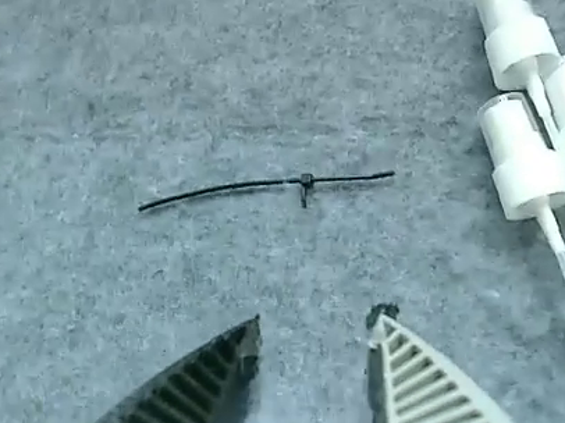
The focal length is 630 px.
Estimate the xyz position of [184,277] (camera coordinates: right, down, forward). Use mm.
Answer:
(-42, 28, 265)

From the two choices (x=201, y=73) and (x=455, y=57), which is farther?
(x=201, y=73)

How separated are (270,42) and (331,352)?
0.444 ft

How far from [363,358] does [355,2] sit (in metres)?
0.147

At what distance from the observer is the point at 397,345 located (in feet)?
0.414

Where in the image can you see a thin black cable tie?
[308,181]

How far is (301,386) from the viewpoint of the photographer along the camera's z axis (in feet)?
0.785

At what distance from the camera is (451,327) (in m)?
0.226

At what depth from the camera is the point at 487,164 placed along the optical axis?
0.770 feet

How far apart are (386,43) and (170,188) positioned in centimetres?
11.0

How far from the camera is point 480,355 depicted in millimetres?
221

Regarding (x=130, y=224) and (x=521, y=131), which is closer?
(x=521, y=131)

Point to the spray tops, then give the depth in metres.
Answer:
[542, 117], 0.220 metres

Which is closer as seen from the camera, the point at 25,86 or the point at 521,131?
the point at 521,131

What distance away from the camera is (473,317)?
224 millimetres

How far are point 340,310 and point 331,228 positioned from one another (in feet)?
0.107

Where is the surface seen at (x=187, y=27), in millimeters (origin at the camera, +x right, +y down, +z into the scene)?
(-44, -85, 293)

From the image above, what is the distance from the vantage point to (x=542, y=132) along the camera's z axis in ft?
0.756

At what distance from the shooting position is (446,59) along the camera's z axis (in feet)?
0.818
